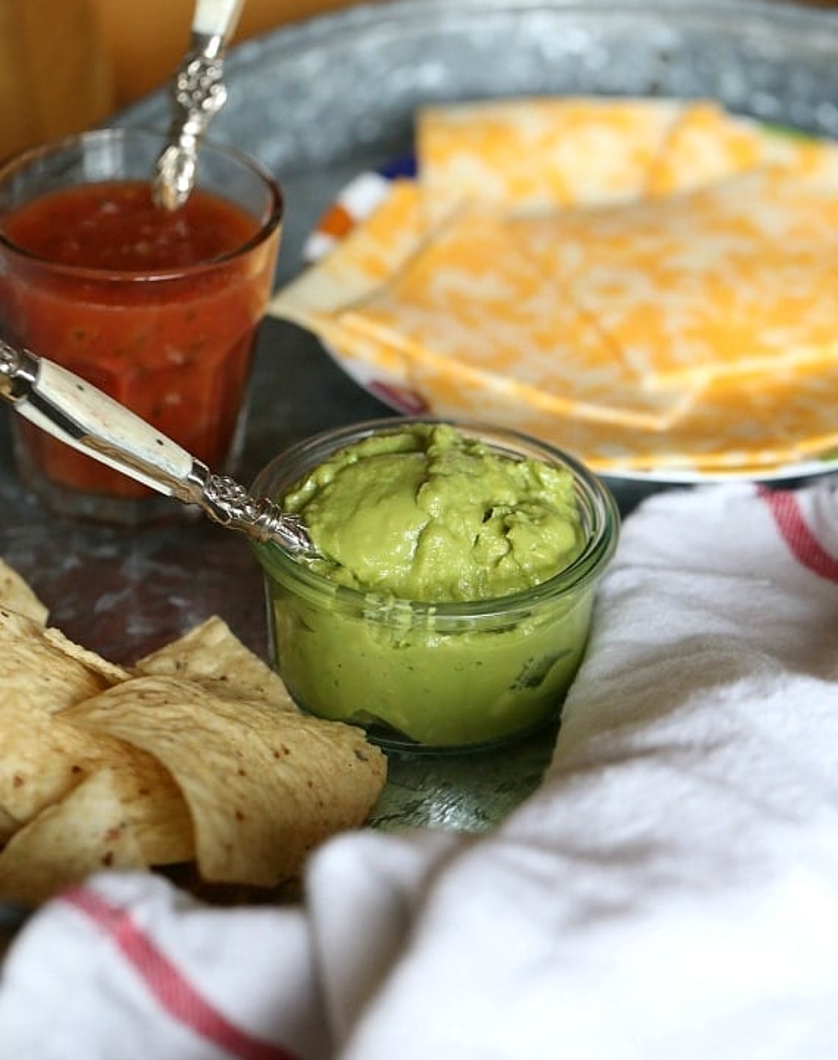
Quick one: depth of the glass jar of guacamole @ (435, 579)?
A. 27.1 centimeters
B. 52.5 centimeters
B
What is the length of the glass jar rim @ (488, 606) at its widest or tallest, whichever is longer?
A. 8.5 centimeters
B. 4.0 centimeters
A
Tell me how wide the clear glass jar @ (432, 641) is.
A. 14.0 centimeters
B. 7.5 centimeters
B
how far is the glass jar rim @ (488, 606) from the clear glass jar @ (432, 641) in real life
1.6 centimeters
open gripper how much for the glass jar of guacamole @ (435, 579)?
A. 7.7 centimeters
B. 32.1 centimeters
C. 15.7 centimeters
D. 65.6 centimeters
A
